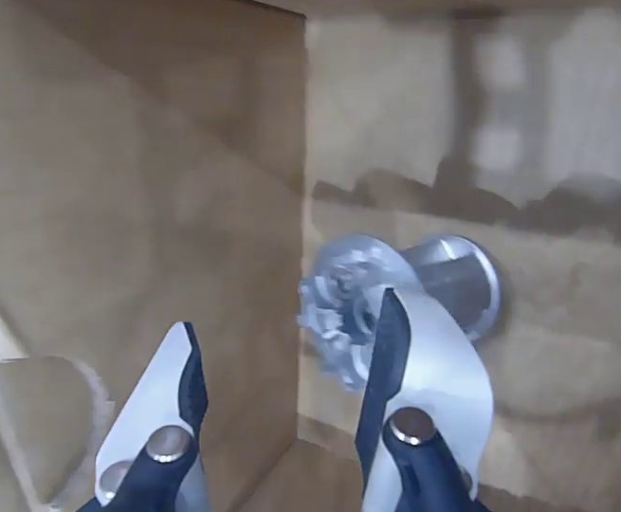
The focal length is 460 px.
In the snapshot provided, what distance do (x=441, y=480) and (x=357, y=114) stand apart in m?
0.16

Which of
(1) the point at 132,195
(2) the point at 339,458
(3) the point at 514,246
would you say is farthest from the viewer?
(2) the point at 339,458

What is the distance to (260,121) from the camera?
19.1 cm

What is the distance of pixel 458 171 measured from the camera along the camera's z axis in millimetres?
188

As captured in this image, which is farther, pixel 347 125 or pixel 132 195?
pixel 347 125

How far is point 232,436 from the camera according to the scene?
0.676 feet

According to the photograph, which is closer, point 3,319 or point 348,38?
point 3,319

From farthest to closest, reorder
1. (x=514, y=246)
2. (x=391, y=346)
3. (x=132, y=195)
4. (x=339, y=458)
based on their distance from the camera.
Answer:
1. (x=339, y=458)
2. (x=514, y=246)
3. (x=132, y=195)
4. (x=391, y=346)

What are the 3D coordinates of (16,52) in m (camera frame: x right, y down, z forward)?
(-0.071, -0.048, 0.110)

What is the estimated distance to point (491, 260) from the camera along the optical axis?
0.621 feet

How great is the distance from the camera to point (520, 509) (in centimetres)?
21.2

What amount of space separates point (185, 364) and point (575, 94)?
6.16 inches

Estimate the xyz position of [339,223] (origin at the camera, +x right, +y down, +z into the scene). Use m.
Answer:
(0.013, -0.012, 0.219)

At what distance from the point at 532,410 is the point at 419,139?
127mm

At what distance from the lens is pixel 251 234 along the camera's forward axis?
0.20m

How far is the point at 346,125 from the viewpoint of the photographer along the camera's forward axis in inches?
8.12

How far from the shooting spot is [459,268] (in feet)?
0.61

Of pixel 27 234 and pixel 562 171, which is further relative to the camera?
pixel 562 171

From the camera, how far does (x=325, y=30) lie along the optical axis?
0.20 m

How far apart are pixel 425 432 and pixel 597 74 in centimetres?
14.2

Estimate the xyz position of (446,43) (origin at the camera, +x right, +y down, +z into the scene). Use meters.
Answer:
(0.050, -0.078, 0.179)

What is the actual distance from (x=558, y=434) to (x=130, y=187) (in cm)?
20.0

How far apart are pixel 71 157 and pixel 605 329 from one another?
19.5 cm
